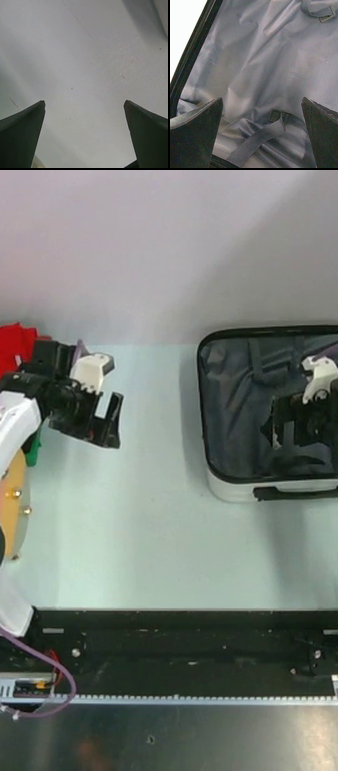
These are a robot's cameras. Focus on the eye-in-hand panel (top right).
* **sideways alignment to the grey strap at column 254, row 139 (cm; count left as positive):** 1.2
